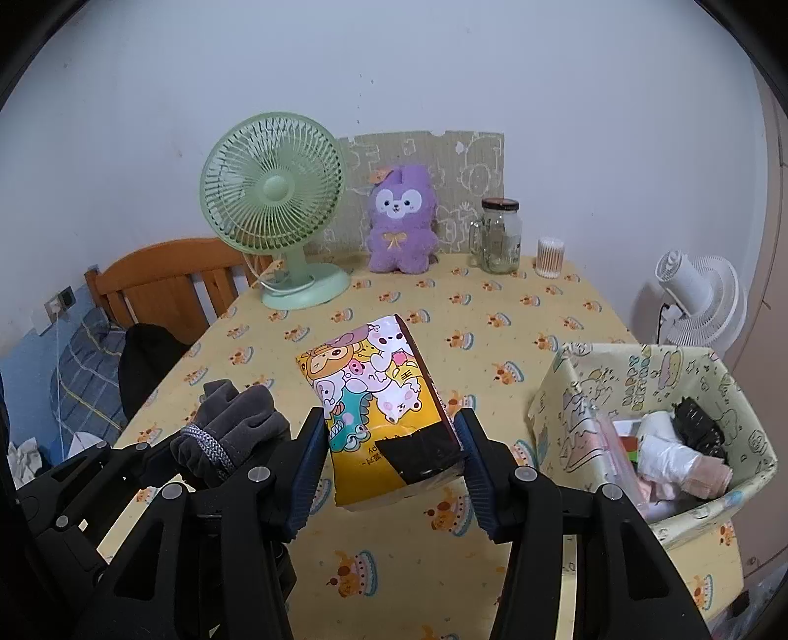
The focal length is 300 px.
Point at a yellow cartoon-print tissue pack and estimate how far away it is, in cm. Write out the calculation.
Position in the image: (392, 438)
Opposite edges: (328, 431), (436, 392)
Size in pixels = √((436 − 328)² + (431 − 392)²) = 115 px
True size ≈ 4.1 cm
Distance = focal length × true size / size in pixels = 300 × 4.1 / 115 = 10.7 cm
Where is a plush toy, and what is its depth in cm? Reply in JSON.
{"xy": [400, 240], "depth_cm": 54.7}
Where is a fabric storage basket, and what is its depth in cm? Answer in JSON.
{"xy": [622, 381], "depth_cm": 20.3}
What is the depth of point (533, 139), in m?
0.486
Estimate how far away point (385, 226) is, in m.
0.547
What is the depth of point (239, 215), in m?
0.361
